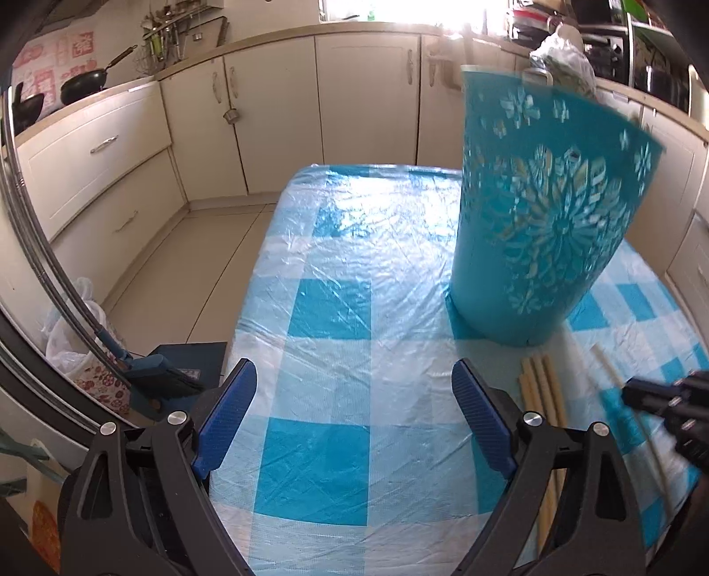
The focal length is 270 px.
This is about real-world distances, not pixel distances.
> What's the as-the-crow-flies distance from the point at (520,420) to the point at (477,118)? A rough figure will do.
13 centimetres
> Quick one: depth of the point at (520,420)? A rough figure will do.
7 centimetres
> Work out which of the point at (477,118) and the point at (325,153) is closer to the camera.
the point at (477,118)
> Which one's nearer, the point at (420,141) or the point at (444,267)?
the point at (444,267)
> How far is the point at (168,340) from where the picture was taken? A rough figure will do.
68 centimetres
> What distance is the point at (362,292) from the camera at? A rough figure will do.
20 centimetres
